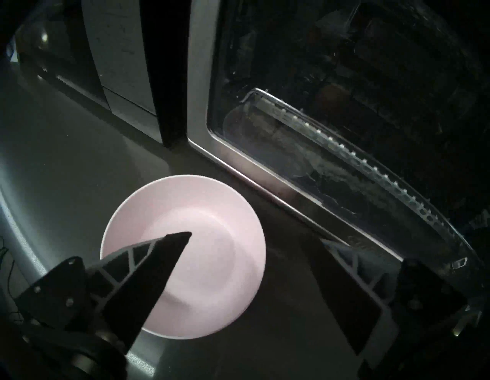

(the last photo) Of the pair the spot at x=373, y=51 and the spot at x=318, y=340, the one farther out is the spot at x=318, y=340.
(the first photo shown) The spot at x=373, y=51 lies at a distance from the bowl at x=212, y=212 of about 0.166 meters.
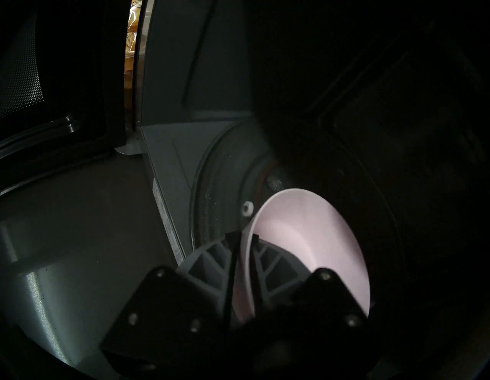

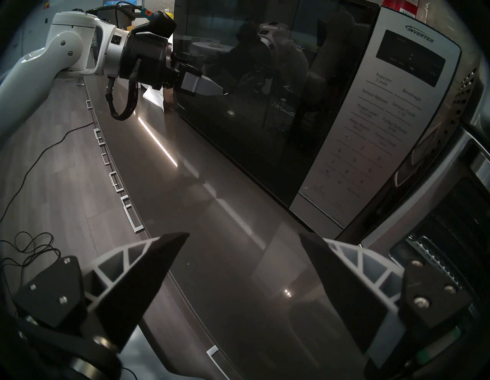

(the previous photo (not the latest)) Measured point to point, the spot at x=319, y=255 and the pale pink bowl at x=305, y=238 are 0.020 meters apart.
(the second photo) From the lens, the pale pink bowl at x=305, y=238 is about 0.171 meters away.
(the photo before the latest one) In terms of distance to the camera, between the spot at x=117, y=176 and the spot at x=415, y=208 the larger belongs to the spot at x=415, y=208.
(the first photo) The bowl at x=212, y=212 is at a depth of 0.183 meters.
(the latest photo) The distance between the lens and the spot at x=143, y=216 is 0.275 meters.
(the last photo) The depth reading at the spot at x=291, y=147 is 0.264 meters.
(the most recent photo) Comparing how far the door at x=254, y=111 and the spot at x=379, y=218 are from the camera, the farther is the door at x=254, y=111.
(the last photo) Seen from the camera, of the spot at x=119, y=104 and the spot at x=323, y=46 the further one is the spot at x=119, y=104.
